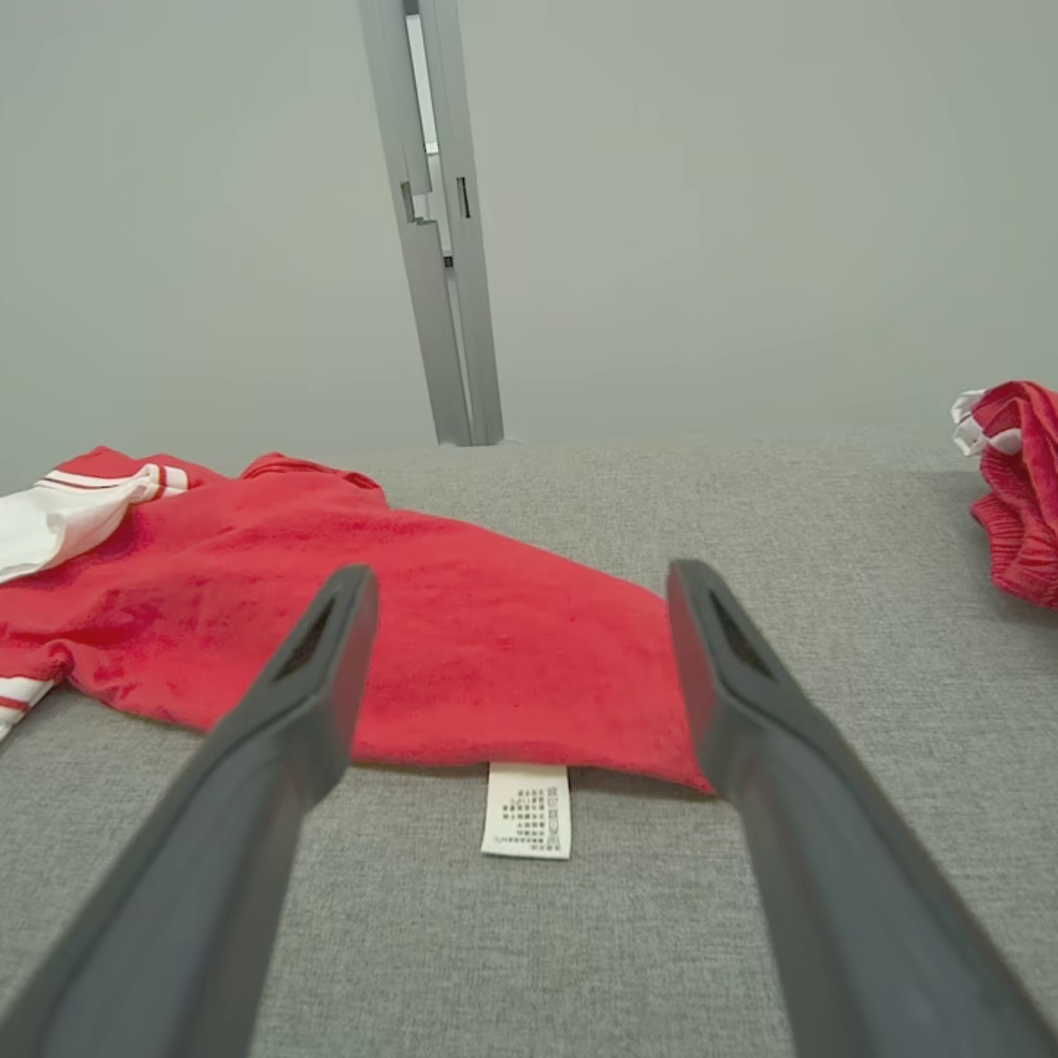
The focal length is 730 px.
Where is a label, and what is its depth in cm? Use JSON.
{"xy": [526, 808], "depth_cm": 22.0}
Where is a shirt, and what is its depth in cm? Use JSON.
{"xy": [437, 617], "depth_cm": 26.3}
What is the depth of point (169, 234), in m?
0.718
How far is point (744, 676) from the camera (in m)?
0.084
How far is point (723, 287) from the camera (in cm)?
68.0
